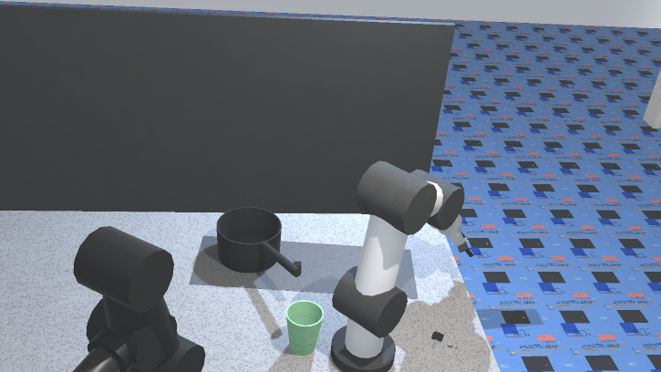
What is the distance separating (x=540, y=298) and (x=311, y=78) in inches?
58.28

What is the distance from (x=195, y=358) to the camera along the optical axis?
49.34 inches

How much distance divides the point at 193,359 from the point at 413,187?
1.731ft

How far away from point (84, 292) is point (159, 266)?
0.658 metres

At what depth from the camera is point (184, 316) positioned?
156.0 cm

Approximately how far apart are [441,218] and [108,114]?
1.033 meters

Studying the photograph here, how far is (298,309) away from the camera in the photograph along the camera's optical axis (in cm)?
149.6

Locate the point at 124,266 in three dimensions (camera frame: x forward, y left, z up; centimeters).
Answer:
(100.7, 31.4, -12.3)

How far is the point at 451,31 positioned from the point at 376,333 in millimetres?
958

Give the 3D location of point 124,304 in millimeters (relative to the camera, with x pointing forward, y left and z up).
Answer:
(1022, 319, -183)

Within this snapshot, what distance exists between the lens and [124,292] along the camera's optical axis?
100.4 cm

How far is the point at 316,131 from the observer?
6.673 ft

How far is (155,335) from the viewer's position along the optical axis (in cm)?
114.3

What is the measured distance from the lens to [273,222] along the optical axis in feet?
5.893

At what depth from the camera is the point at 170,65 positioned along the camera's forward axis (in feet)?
6.161

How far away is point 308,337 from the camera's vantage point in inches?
57.02

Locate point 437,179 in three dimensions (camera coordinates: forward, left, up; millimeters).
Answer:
(1577, -254, 16)
